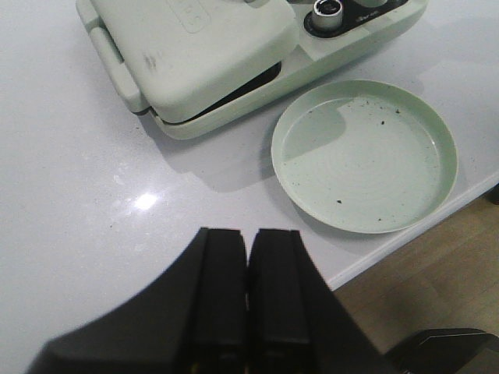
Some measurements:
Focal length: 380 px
Question: Before the grasp: does the pale green plate fit within a 20 inches grip aperture?
Answer: Yes

Question: Camera-to-pale green plate range? [inches] Answer in a sentence.
Answer: The z-distance from the camera to the pale green plate is 16.0 inches.

